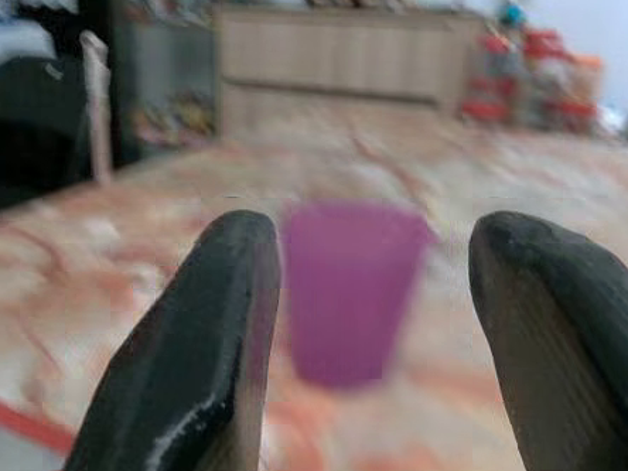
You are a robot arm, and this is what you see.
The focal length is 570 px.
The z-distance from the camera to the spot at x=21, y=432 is 23.3 cm.
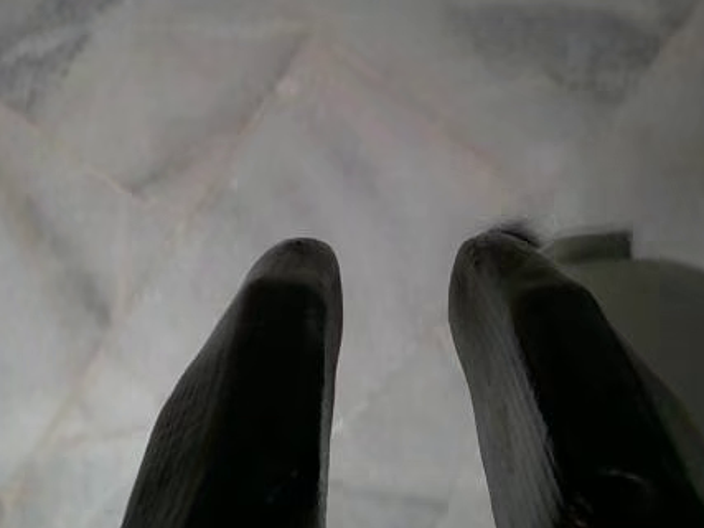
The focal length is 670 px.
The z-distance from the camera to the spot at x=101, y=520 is 72.4 cm.
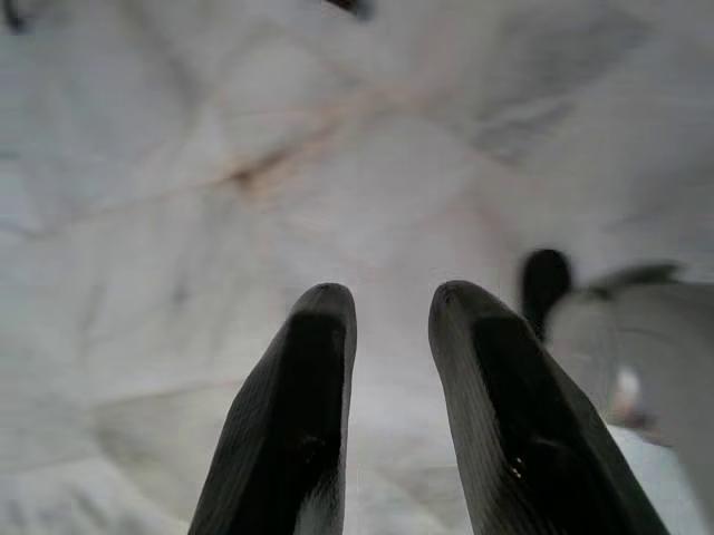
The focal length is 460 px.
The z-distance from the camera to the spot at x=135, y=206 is 78.1 cm.
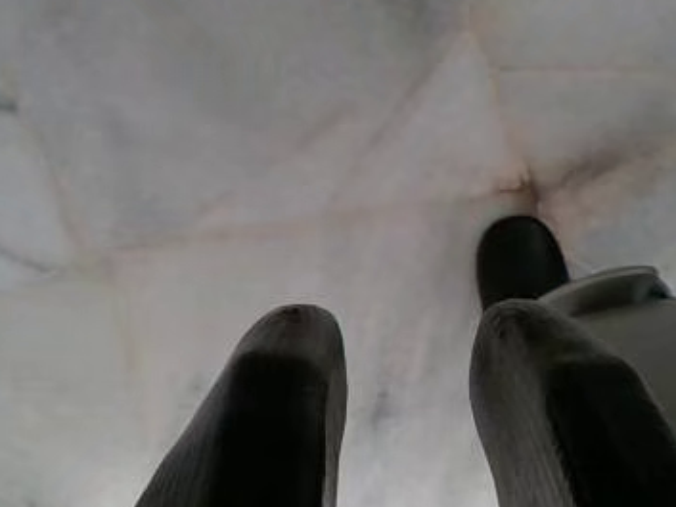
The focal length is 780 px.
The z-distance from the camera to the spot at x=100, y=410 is 69.6 cm.
